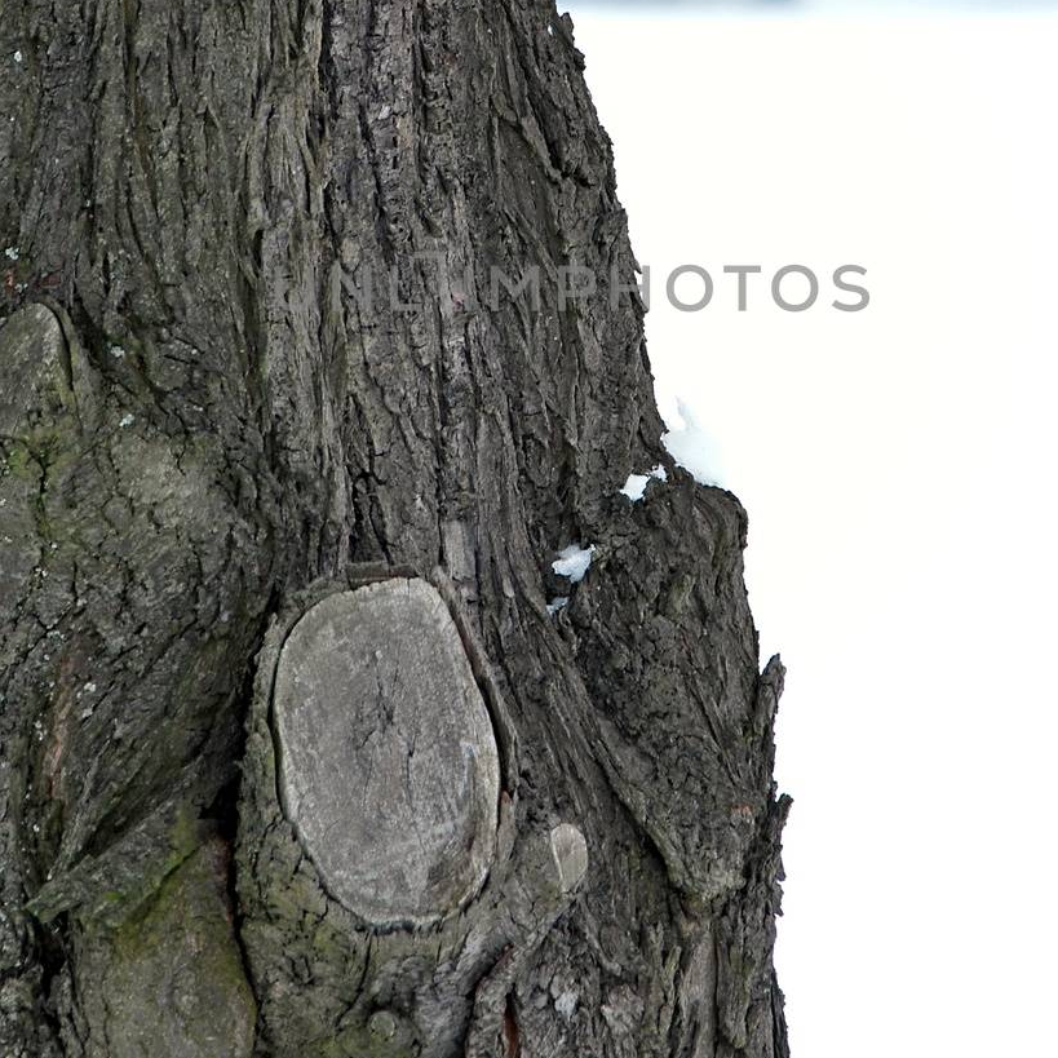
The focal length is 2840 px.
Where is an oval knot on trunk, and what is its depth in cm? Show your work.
Location: (388, 752)
Opposite edges: (359, 591), (414, 921)
Span in the image = √((414 - 359)² + (921 - 591)²) = 335 px
True span ≈ 12.8 cm
Depth = focal length × true span / span in the image = 2840 × 12.8 / 335 = 108.5 cm
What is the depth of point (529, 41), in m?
1.321
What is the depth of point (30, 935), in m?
1.110
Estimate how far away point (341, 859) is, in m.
1.065
